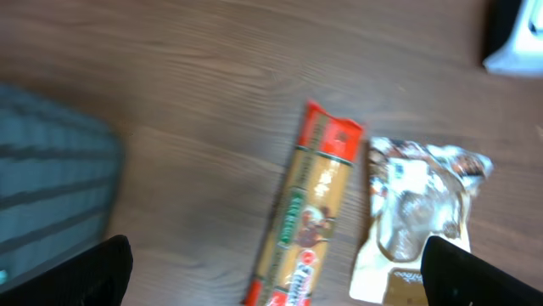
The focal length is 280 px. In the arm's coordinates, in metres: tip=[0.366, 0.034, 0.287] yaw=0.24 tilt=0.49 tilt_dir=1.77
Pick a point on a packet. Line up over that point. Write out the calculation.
Packet: pixel (289, 266)
Going straight down, the gripper lands at: (266, 185)
Error right in the image ≈ 0.031 m
Error up in the image ≈ -0.100 m
Image right, in the arm's axes = (cos(yaw), sin(yaw)) = (cos(0.24), sin(0.24)) = (0.971, 0.238)
Image up, in the arm's axes = (-sin(yaw), cos(yaw)) = (-0.238, 0.971)
Move = error right × image right + error up × image up = 0.031 × (0.971, 0.238) + (-0.100) × (-0.238, 0.971) = (0.054, -0.090) m
Goal = tip + move = (0.366, 0.034) + (0.054, -0.090) = (0.420, -0.056) m
Distance to move = √(0.054² + (-0.090)²) = 0.105 m
Lined up to begin with (within 0.02 m)? 0.105 ≥ 0.02, so no
